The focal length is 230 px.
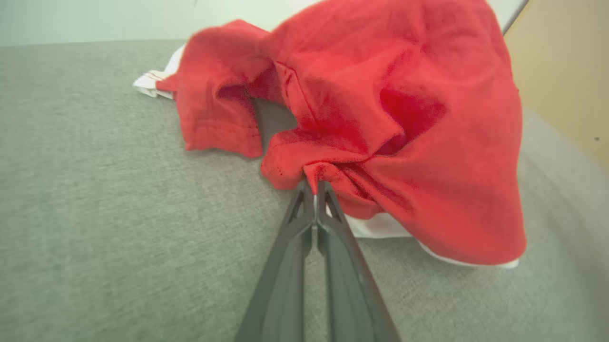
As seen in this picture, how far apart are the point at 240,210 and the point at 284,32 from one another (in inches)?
3.51

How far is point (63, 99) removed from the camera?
0.474 ft

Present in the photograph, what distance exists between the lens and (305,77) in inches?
4.17

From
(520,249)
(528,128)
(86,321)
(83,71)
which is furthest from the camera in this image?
(528,128)

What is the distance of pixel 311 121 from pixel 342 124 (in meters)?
0.016

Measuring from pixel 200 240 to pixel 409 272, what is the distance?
0.360ft

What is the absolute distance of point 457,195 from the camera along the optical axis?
10.4 centimetres

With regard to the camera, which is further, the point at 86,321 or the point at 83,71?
the point at 83,71

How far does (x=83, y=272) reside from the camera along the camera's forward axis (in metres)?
0.087

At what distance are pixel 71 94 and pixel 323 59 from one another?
0.169m

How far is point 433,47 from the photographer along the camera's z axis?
0.110 m

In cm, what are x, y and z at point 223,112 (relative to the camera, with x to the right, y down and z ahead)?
(-4.3, -2.8, 12.8)

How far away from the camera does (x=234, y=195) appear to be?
0.125m

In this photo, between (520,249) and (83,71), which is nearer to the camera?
(520,249)

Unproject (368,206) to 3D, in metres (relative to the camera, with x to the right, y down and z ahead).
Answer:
(0.032, 0.020, 0.112)

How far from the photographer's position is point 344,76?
0.333 feet

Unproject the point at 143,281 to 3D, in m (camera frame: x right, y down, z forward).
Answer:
(-0.063, 0.047, 0.090)

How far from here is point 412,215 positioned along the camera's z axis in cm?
10.5

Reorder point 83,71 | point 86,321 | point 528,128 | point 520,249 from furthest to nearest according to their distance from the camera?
point 528,128 → point 83,71 → point 520,249 → point 86,321

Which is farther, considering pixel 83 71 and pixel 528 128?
pixel 528 128

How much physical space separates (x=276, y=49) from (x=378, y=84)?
0.049 m

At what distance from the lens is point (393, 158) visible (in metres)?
0.103

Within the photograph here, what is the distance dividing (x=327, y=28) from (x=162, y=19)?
40.8cm
